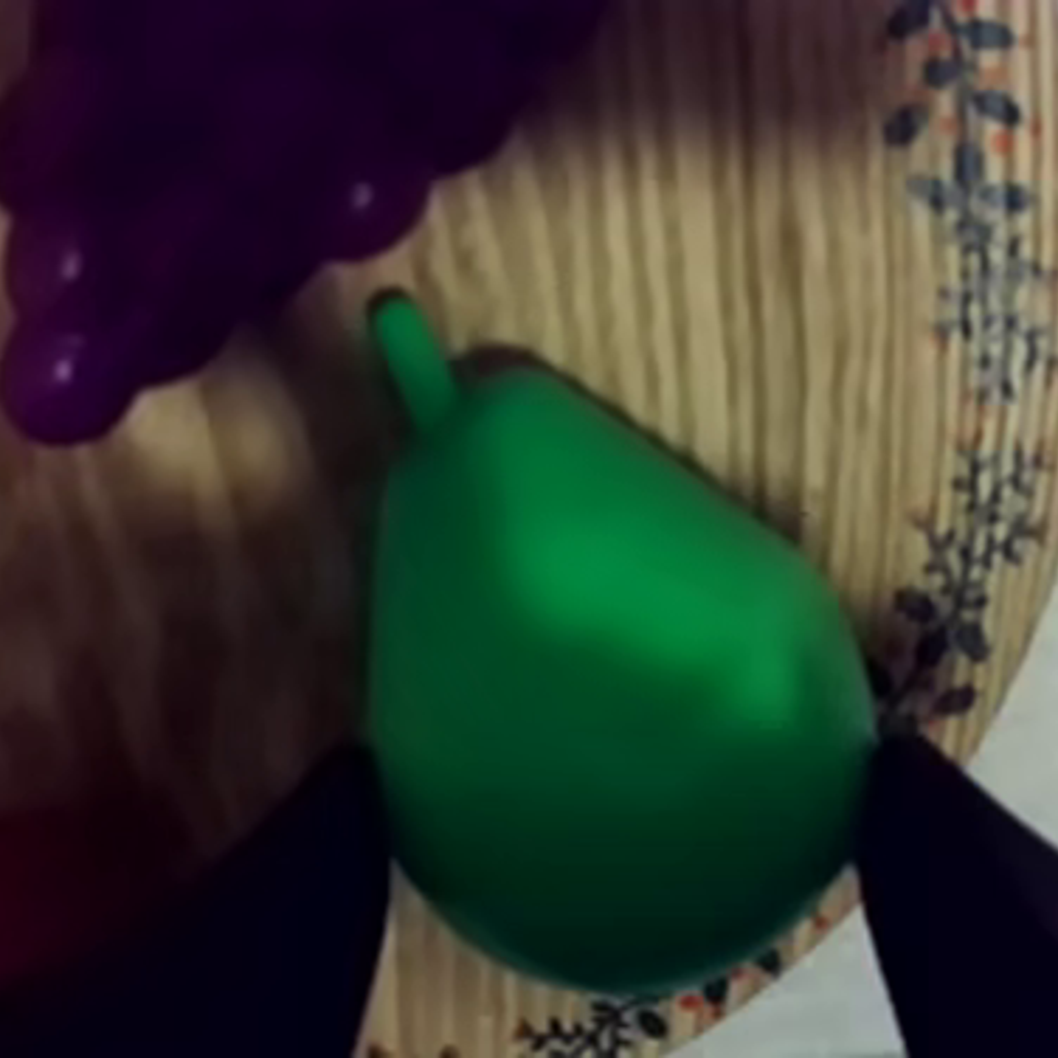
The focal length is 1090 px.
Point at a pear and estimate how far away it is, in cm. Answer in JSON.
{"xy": [597, 648], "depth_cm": 12.1}
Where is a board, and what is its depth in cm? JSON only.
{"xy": [994, 339], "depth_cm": 16.6}
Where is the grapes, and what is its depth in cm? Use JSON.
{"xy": [232, 173], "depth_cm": 10.9}
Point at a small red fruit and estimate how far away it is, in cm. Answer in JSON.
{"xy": [21, 899], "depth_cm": 14.0}
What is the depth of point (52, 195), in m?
0.108
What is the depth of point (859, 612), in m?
0.178
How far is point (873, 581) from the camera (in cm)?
17.7
